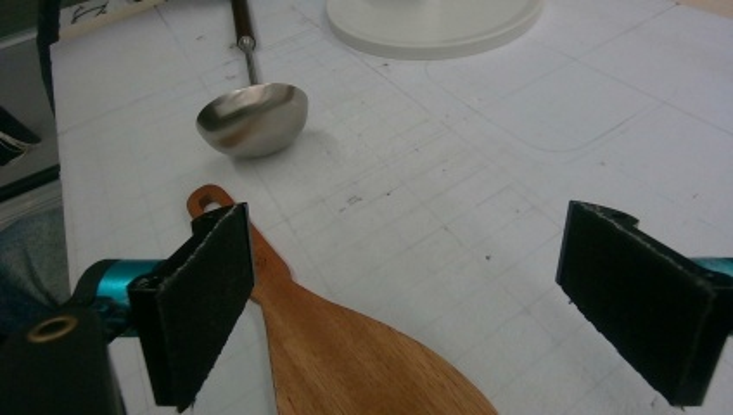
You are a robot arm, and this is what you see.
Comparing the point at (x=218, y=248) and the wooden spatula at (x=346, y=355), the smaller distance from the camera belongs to the point at (x=218, y=248).
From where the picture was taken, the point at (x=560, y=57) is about 11.5 inches away.
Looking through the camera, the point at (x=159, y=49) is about 15.0 inches away.
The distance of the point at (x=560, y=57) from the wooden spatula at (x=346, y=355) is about 10.8 inches.
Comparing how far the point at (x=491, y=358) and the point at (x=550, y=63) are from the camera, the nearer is the point at (x=491, y=358).
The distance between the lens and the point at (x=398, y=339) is 6.4 inches.
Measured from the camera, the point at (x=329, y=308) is 6.9 inches away.
